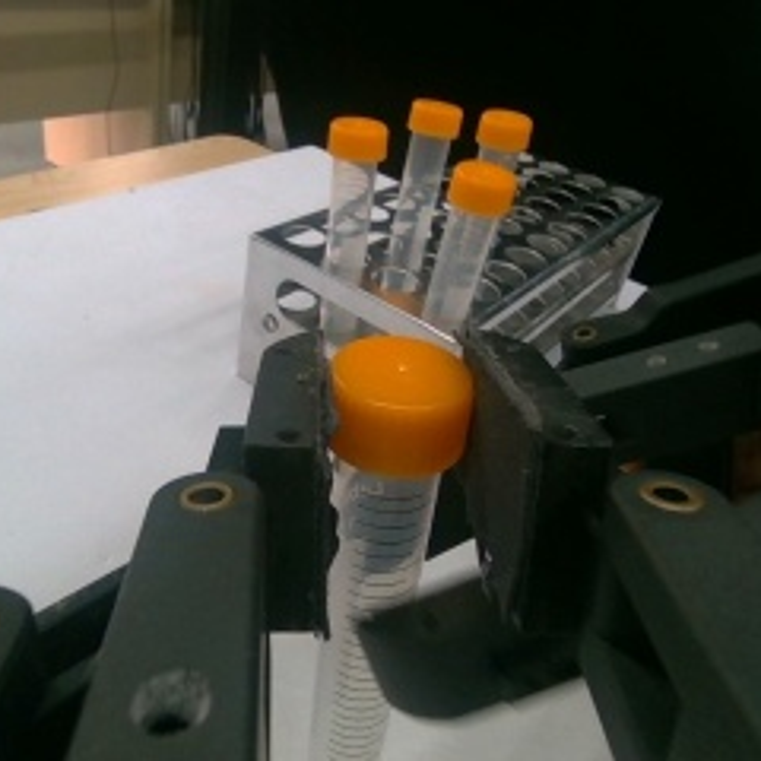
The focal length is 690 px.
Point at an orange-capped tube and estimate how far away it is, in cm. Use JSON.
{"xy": [401, 378], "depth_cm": 9.4}
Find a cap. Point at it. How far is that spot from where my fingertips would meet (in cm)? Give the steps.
Where the fingertips would meet: at (383, 392), depth ≈ 11.2 cm
Cap: at (483, 185), depth ≈ 22.0 cm
Ahead = object depth − fingertip depth = 22.0 − 11.2 = 10.8 cm
Right of the fingertips ≈ 4.2 cm
Down from the fingertips ≈ -6.4 cm
Distance = √(ahead² + right² + down²) = √(10.8² + 4.2² + (-6.4)²) = 13.2 cm
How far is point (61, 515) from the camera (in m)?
0.25
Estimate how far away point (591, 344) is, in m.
0.15
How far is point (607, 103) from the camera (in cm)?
97.4
